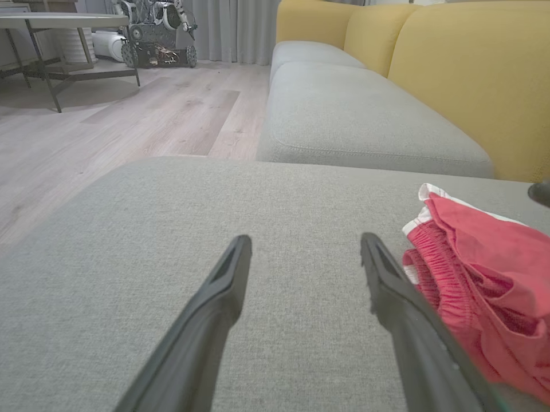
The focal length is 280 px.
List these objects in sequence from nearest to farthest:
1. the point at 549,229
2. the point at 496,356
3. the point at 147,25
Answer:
1. the point at 496,356
2. the point at 549,229
3. the point at 147,25

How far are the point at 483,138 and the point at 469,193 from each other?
1.550 ft

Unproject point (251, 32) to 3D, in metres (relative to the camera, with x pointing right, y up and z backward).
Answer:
(-0.268, 2.017, -3.333)

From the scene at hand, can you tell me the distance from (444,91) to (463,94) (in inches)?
4.41

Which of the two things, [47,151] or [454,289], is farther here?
[47,151]

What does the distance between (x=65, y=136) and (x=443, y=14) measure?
1723 millimetres

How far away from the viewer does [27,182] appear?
1063 mm

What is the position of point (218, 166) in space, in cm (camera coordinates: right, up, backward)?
(-8.4, 5.9, -43.7)

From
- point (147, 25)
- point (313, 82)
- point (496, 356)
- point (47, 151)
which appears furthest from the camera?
point (147, 25)

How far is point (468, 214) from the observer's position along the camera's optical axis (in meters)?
0.213

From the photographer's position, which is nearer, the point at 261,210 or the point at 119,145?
the point at 261,210

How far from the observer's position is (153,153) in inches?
51.35

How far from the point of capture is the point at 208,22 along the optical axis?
3.281 meters

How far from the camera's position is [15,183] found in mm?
1053

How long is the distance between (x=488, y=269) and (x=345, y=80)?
102.2 centimetres

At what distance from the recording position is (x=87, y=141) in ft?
4.515

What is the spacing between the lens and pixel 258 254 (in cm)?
26.3

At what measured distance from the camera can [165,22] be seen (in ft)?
9.437

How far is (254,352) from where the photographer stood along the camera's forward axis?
0.189 meters

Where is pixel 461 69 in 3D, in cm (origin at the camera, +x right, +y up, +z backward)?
(58.8, 43.5, -83.0)

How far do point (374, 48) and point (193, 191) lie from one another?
5.711 feet

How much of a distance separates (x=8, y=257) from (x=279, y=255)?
0.261m

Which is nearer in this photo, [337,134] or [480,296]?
[480,296]
